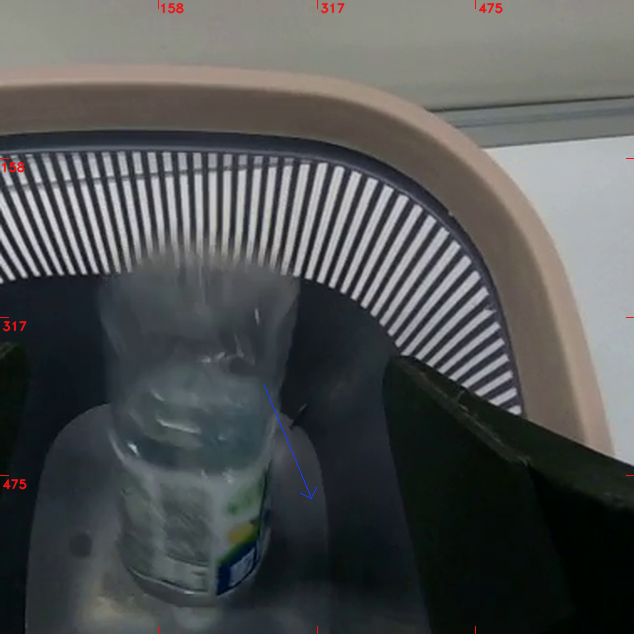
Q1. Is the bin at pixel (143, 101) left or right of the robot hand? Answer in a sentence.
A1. To grasp the bin at pixel (143, 101), the jaws have to slide left.

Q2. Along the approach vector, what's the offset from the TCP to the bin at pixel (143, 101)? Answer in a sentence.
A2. The remaining forward travel before the fingers are even with the bin at pixel (143, 101) is 102 millimeters.

